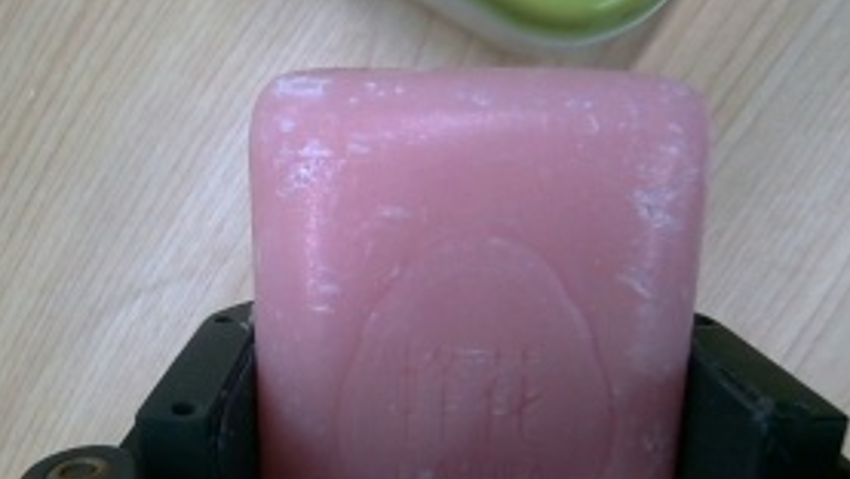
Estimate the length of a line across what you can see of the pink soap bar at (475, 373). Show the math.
True span: about 4.9 cm
Edges: (259, 373), (685, 373)
Span in pixels = 685 - 259 = 426 px
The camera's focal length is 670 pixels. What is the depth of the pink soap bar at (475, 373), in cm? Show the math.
Depth = focal length * true span / span in pixels = 670 * 4.9 / 426 = 7.7 cm
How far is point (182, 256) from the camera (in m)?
0.158
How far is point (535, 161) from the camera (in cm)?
6.9
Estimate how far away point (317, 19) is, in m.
0.143
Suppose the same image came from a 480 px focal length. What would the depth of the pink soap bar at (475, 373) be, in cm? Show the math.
Depth = focal length * true span / span in pixels = 480 * 4.9 / 426 = 5.5 cm
